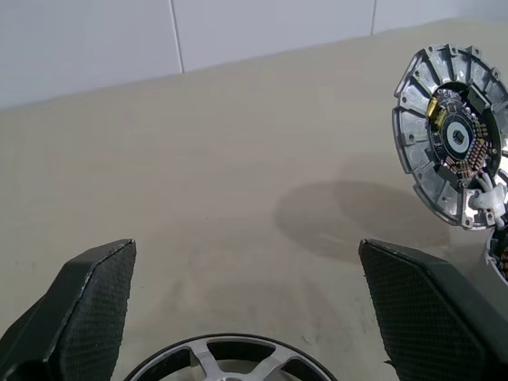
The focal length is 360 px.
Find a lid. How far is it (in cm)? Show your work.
Position in the image: (450, 112)
Edges: (450, 45), (450, 223)
Size in pixels = 223 - 45 = 178 px
Real size ≈ 8.9 cm
Distance = focal length * real size / size in pixels = 360 * 8.9 / 178 = 18.0 cm
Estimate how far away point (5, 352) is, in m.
0.058
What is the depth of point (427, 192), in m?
0.159
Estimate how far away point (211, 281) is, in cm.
19.4
